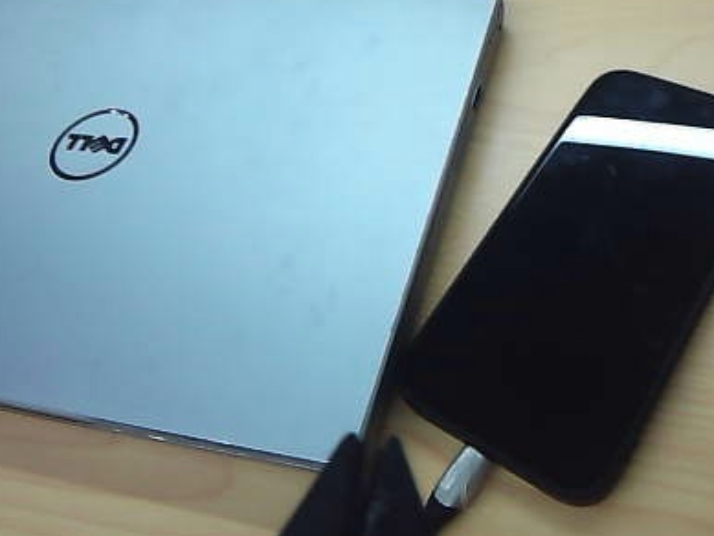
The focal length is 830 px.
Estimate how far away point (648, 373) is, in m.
0.264
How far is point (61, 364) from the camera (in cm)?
29.8
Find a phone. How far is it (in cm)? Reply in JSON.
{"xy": [542, 360], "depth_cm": 27.3}
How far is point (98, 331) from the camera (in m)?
0.305
